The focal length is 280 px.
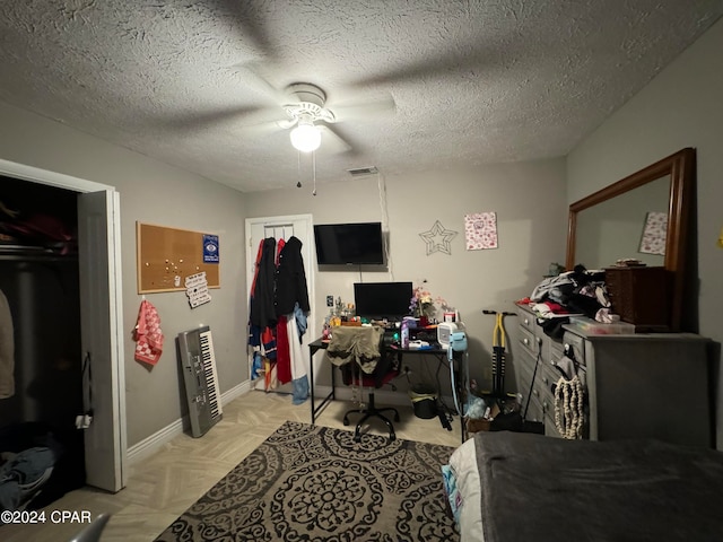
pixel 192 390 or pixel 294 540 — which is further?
pixel 192 390

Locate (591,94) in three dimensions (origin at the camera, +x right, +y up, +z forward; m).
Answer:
(1.31, 1.01, 1.58)

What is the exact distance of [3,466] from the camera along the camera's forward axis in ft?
5.57

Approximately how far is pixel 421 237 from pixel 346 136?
1.30m

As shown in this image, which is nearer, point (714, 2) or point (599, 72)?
point (714, 2)

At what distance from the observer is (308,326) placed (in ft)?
10.6

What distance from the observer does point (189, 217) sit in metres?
2.70

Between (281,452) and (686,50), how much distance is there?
11.0 feet

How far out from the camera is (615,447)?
1067mm

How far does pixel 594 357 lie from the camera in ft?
4.25

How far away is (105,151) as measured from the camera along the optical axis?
203 centimetres

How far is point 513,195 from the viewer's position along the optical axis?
264cm

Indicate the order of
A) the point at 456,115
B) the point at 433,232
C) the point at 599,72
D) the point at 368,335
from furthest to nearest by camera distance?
the point at 433,232, the point at 368,335, the point at 456,115, the point at 599,72

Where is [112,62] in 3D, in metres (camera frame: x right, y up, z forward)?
(-1.13, 0.95, 1.26)

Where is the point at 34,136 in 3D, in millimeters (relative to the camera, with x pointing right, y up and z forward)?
(-1955, 807, 1657)

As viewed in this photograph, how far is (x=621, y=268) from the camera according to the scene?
4.68ft

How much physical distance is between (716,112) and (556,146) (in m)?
1.18

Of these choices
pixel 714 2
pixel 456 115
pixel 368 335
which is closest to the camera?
pixel 714 2

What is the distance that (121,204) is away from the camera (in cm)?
214

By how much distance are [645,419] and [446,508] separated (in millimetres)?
1102

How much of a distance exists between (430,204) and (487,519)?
252 cm

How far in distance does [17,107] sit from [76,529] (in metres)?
2.43

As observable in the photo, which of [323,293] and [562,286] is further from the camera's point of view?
[323,293]
